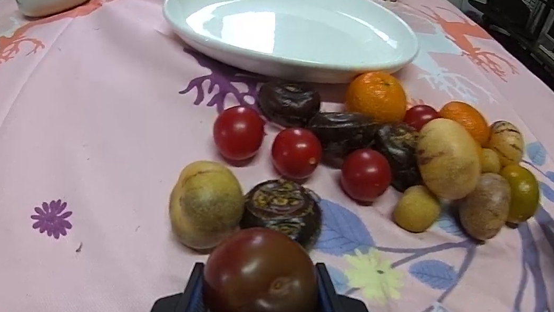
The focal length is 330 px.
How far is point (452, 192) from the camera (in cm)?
14.9
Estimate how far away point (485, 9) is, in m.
0.937
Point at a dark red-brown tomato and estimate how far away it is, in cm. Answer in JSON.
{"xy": [261, 294], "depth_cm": 9.2}
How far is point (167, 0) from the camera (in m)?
0.269
